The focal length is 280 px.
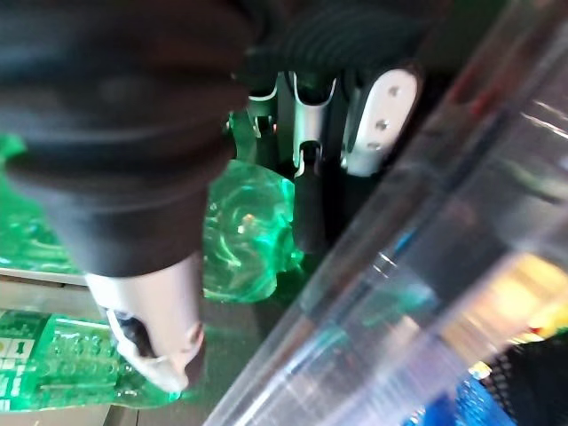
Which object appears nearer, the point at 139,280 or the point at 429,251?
the point at 139,280

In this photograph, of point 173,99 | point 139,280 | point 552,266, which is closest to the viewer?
point 173,99

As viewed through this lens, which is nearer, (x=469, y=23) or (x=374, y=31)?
(x=374, y=31)

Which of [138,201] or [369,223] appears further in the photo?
[369,223]

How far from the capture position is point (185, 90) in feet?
0.157

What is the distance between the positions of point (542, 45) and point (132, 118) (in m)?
0.123

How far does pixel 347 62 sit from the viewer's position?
0.073 m

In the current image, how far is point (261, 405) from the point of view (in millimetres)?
114

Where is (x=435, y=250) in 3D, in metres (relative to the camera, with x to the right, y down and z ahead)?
(0.058, 0.008, 0.099)

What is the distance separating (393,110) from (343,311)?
7.2 cm

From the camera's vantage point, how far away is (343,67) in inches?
2.93

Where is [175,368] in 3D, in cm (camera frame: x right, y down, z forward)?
(-2.9, 4.3, 8.5)

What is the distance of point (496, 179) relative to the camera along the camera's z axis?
3.65 inches

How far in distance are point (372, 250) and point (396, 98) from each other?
0.169 feet

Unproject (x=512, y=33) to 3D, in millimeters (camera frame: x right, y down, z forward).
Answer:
(79, -63, 90)

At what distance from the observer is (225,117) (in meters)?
0.061

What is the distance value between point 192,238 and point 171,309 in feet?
0.069

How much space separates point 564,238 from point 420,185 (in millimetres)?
46

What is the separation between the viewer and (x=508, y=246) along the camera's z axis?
0.092 m

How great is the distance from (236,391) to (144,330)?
0.064m

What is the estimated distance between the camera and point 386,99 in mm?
87

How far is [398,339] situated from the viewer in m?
0.101

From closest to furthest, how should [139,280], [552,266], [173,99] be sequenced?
[173,99] < [139,280] < [552,266]
